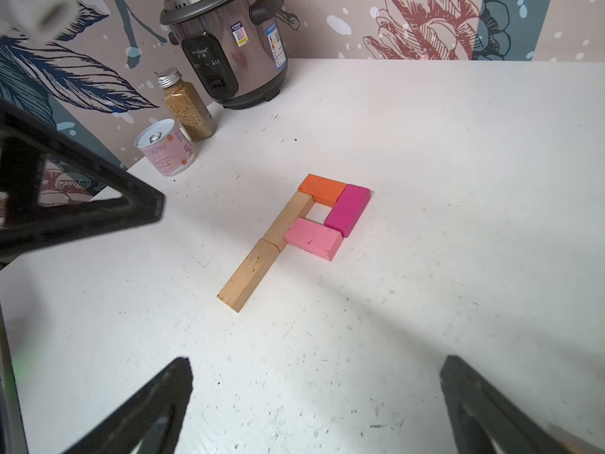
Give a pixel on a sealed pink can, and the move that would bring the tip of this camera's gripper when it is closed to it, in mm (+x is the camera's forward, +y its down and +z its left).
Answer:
[166, 147], offset (346, -175, 233)

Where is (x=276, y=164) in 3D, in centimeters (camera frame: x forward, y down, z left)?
(40.0, -9.1, 3.9)

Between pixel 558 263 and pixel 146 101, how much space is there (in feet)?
2.453

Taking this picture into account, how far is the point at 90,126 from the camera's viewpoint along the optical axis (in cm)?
54.3

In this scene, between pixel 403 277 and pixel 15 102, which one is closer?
pixel 403 277

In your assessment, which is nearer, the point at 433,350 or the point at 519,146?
the point at 433,350

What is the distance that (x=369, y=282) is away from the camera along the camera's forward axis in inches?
9.56

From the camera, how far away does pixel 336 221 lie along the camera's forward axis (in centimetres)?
27.9

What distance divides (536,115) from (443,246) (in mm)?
218

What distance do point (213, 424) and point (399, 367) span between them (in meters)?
0.158

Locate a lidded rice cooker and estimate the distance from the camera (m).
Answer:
(231, 47), 0.447 m

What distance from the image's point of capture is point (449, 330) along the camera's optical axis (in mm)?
199

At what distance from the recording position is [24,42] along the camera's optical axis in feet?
1.473

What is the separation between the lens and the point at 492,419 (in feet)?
0.221

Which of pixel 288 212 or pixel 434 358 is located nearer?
pixel 434 358

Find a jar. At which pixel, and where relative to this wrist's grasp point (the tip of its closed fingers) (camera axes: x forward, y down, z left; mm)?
(187, 105), offset (376, -255, 213)

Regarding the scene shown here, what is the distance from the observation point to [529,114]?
301 mm

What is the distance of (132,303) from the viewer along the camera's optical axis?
0.324 metres

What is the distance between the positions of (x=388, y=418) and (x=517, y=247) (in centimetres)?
17.6

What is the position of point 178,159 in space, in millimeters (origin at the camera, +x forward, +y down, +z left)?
(461, -111, 217)
